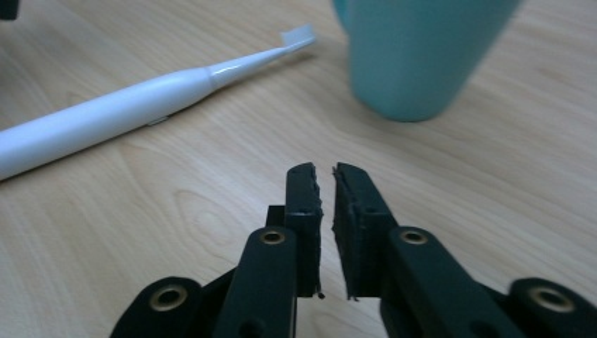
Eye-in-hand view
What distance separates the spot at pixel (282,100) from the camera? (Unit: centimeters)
Approx. 20.7 centimeters
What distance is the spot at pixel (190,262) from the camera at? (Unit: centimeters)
Approx. 14.9 centimeters
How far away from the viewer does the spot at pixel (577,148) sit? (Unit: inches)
Approx. 6.9 inches
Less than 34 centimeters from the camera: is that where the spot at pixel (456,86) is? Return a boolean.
True
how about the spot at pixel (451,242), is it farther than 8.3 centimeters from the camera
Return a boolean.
True
